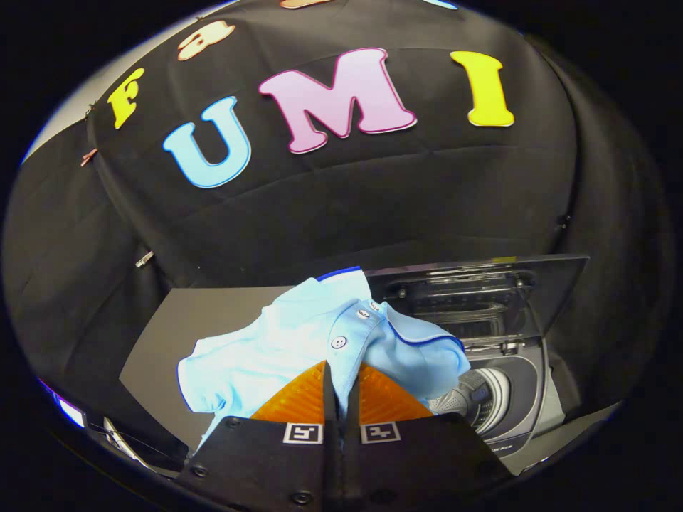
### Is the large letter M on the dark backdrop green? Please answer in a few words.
No, it is not green.

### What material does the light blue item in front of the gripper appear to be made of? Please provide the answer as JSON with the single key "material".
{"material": "fabric"}

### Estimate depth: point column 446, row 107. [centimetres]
Approximately 44.9 centimetres.

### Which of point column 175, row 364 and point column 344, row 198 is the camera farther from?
Point column 344, row 198 sits farther back.

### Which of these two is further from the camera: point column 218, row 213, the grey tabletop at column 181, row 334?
Probably point column 218, row 213.

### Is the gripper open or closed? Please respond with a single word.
Closed

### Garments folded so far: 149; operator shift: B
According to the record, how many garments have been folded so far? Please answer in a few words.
149 garments

